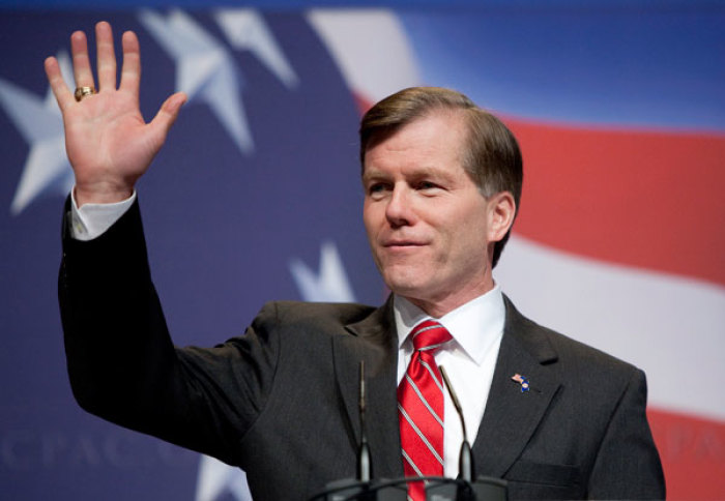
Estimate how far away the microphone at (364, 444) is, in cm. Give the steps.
Opposite edges: (361, 362), (366, 482)
True size across the line of sight: about 13.8 cm
Size in pixels = sqrt((366 - 361)^2 + (482 - 362)^2) = 120 px
Focal length: about 6570 px
Depth = focal length * true size / size in pixels = 6570 * 13.8 / 120 = 755.5 cm
